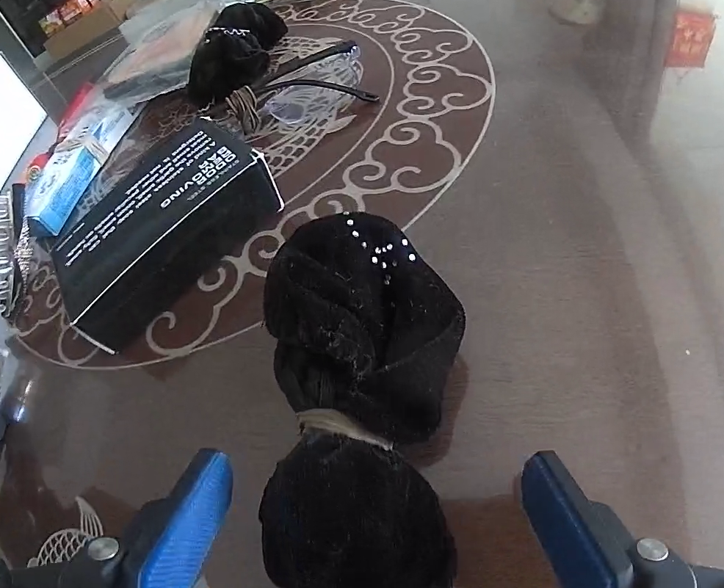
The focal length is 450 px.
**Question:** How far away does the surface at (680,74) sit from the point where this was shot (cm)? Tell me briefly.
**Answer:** The surface at (680,74) sits 20.4 centimetres from the camera.

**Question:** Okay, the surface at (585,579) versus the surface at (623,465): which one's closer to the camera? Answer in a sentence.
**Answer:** In this photo, of the surface at (585,579) and the surface at (623,465), the one closer to the camera is the surface at (585,579).

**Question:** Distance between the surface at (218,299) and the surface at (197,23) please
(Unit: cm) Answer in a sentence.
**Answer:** The distance of the surface at (218,299) from the surface at (197,23) is about 28.1 centimetres.

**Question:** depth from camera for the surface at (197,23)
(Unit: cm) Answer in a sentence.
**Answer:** From the lens, the surface at (197,23) is about 31.9 centimetres away.

